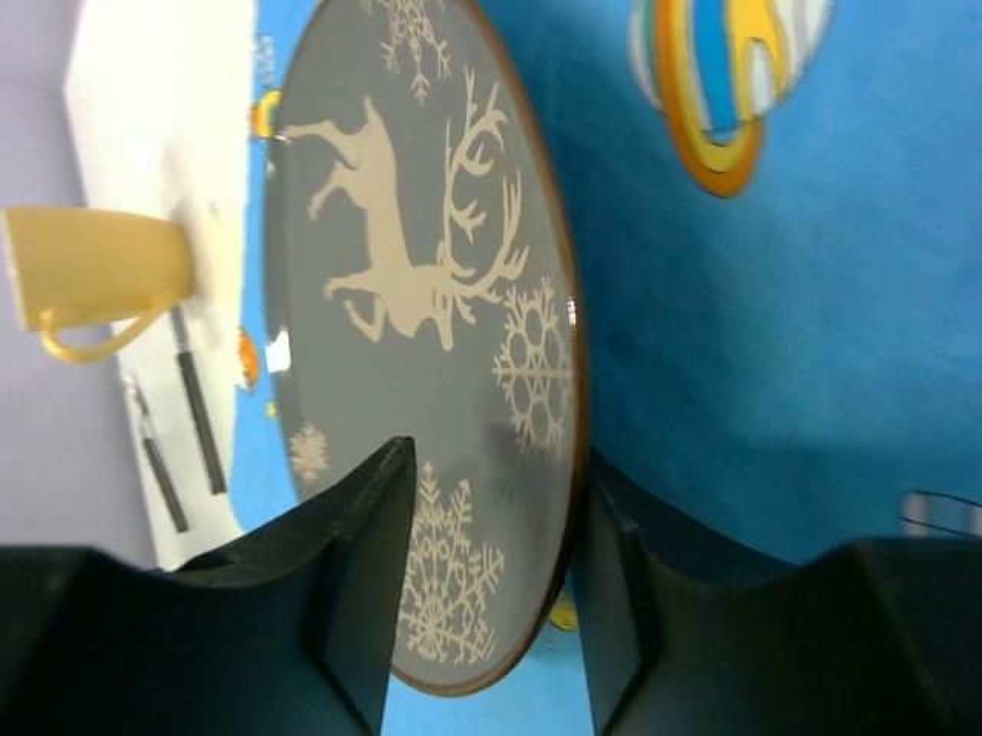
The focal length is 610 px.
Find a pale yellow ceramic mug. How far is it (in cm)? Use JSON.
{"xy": [86, 267], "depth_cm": 38.2}
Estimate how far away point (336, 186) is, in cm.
21.5
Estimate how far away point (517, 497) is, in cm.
15.7
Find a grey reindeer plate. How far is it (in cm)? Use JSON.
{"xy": [424, 298], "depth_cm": 18.4}
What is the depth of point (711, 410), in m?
0.13
